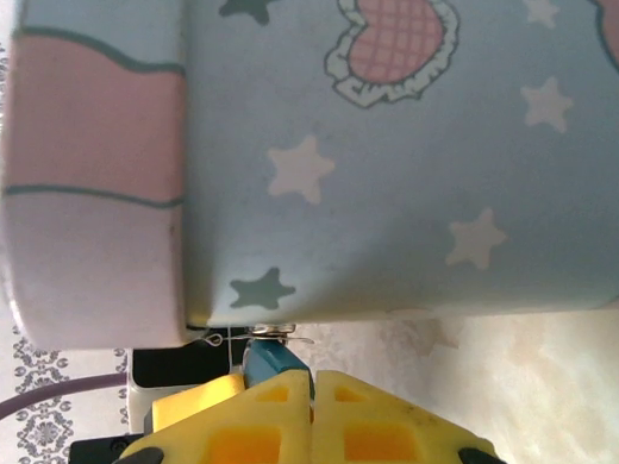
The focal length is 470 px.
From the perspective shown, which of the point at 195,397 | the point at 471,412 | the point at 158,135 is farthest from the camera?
the point at 471,412

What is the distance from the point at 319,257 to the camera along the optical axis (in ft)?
0.212

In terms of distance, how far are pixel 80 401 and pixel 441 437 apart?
2.350ft

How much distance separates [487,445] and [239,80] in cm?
6.0

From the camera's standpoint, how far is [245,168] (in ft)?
0.199

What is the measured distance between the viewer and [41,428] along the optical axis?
64.4cm

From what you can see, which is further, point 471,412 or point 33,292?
point 471,412

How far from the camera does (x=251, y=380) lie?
0.118m

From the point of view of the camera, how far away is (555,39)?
2.57 inches

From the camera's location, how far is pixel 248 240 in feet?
0.205

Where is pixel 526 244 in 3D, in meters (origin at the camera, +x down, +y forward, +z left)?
(0.002, 0.066, -0.031)

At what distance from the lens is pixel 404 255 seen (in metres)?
0.066

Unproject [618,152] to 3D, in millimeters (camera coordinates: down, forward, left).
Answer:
(-11, 65, -44)

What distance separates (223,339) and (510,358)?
122mm

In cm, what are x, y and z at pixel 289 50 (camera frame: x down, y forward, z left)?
(-2.4, 6.1, 0.3)

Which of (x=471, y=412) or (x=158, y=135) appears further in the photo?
(x=471, y=412)

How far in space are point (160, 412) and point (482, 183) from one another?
10.7 centimetres

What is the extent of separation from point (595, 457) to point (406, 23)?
101mm

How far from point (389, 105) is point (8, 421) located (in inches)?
30.18

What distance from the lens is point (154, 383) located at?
19.3cm

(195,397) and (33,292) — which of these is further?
(195,397)

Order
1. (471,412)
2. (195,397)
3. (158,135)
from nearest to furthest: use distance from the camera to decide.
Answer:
1. (158,135)
2. (195,397)
3. (471,412)

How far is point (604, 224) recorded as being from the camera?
66mm
